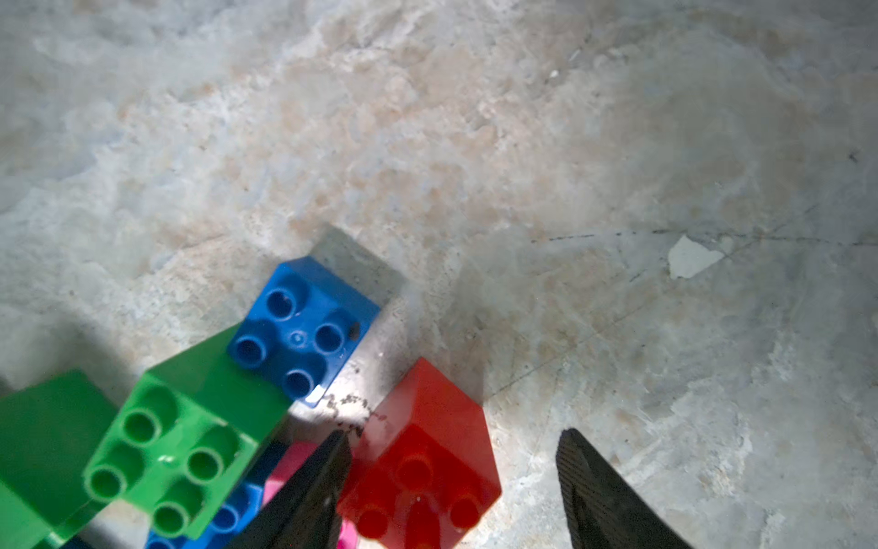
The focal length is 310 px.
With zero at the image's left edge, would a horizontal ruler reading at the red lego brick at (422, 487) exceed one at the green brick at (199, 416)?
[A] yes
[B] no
[A]
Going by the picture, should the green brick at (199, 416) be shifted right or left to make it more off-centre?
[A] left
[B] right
[A]
